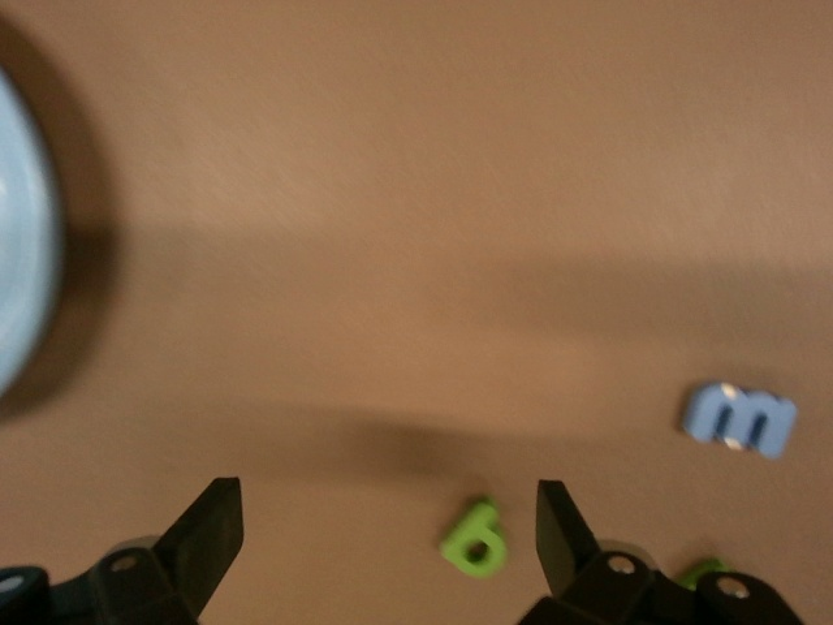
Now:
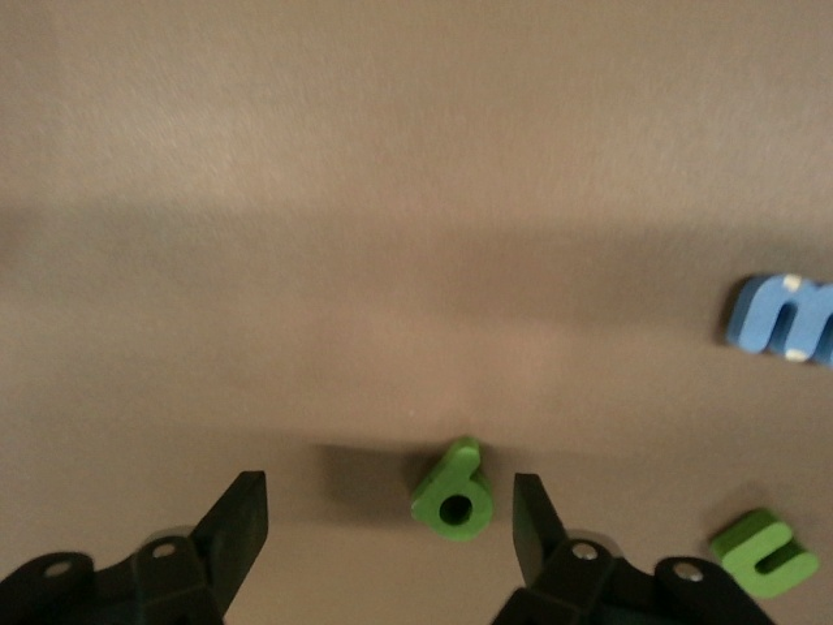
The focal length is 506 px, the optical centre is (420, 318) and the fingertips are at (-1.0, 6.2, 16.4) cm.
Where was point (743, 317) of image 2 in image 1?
[694, 412]
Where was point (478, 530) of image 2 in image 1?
[496, 570]
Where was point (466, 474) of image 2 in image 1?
[485, 524]
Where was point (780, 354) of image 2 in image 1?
[723, 443]
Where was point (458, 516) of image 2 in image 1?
[479, 558]
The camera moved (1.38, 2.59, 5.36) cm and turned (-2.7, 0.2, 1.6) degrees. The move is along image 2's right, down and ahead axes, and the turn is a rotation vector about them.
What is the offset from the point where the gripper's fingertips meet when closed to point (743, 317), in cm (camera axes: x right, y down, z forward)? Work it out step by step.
Same point in image 1: (694, 412)
Lens distortion: small
Without the rotation = (694, 412) rotated by (2.7, -0.2, -1.6) degrees = (692, 380)
Shift in y = 380 - 317 = 63 px
Pixels from centre = 380 - 318 = 62 px
Depth = (focal length * move down - pixels from centre * move ahead) / shift = (506 * 2.59 - 62 * 5.36) / 63 = (1310.54 - 332.32) / 63 = 978.22 / 63 = 15.5 cm
Right of the camera = (x - centre x) * depth / focal length = (743 - 420) * 15.5 / 506 = 9.9 cm
Down from the camera = (y - centre y) * depth / focal length = (317 - 318) * 15.5 / 506 = 0.0 cm
From the fingertips = (right, down, depth) - fingertips = (9.9, 0.0, 15.5) - (-1.0, 6.2, 16.4) = (10.9, -6.2, -0.9) cm
Between the fingers? no
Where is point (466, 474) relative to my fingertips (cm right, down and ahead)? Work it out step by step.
Same point in image 1: (485, 524)
Lens distortion: small
Without the rotation = (485, 524) rotated by (2.7, -0.2, -1.6) degrees = (487, 495)
Shift in x = 487 - 466 = 21 px
Pixels from centre = 487 - 420 = 67 px
Depth = (focal length * move right - pixels from centre * move ahead) / shift = (506 * 1.38 - 67 * 5.36) / 21 = (698.28 - 359.12) / 21 = 339.16 / 21 = 16.2 cm
Right of the camera = (x - centre x) * depth / focal length = (466 - 420) * 16.2 / 506 = 1.5 cm
Down from the camera = (y - centre y) * depth / focal length = (474 - 318) * 16.2 / 506 = 5.0 cm
From the fingertips = (right, down, depth) - fingertips = (1.5, 5.0, 16.2) - (-1.0, 6.2, 16.4) = (2.5, -1.2, -0.2) cm
Between the fingers? maybe
